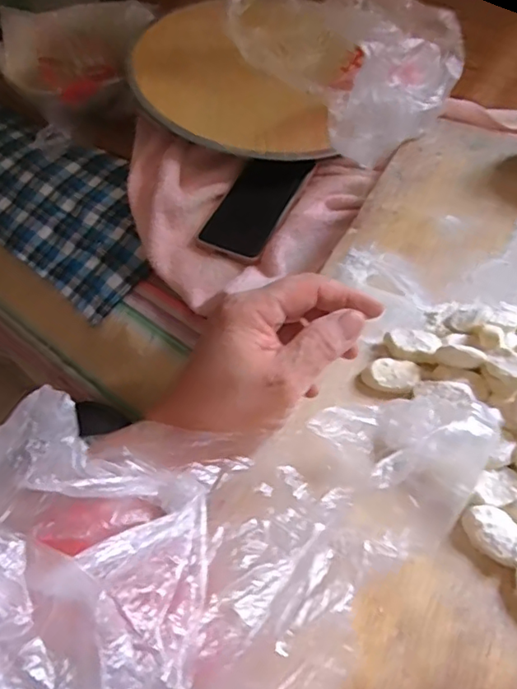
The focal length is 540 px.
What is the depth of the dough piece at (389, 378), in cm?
37.2
